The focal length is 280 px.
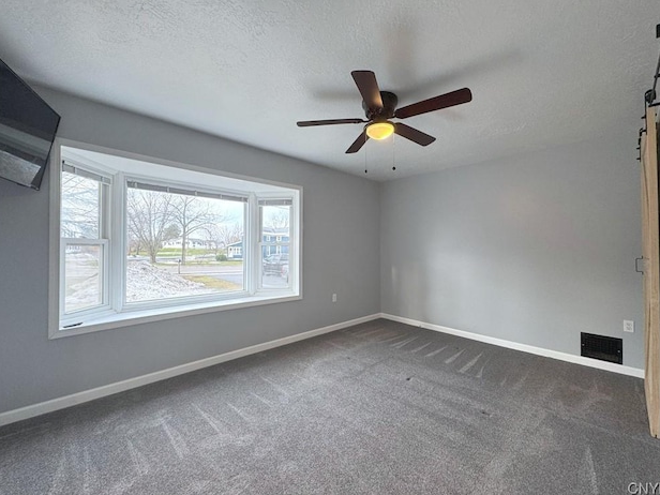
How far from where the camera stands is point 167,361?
2.76 metres

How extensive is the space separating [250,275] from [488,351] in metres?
3.23

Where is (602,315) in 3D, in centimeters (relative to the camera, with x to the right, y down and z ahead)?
(294, 73, 295)

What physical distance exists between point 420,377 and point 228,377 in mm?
1902

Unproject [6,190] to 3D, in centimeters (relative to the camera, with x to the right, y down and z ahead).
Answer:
(-235, -42, 202)

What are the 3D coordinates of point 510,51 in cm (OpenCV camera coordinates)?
(112, -121, 169)

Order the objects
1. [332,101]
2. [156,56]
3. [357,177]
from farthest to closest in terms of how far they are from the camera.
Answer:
[357,177] → [332,101] → [156,56]

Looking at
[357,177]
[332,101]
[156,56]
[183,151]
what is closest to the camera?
[156,56]

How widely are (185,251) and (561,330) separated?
4.59m

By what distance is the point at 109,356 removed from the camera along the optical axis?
244 centimetres

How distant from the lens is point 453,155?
11.7 ft

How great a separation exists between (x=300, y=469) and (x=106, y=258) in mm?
2677

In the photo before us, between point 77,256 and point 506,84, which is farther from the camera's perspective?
point 77,256

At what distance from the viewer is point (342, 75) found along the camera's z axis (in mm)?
1938

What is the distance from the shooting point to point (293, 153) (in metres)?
3.58

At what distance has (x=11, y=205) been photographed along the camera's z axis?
2.04 metres

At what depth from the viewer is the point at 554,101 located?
2.24 m

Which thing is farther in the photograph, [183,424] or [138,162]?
[138,162]

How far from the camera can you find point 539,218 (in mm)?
3357

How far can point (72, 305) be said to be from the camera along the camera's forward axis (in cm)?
252

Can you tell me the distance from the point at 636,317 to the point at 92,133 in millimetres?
5407

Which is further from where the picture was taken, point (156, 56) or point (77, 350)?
point (77, 350)

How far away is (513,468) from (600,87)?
270 centimetres
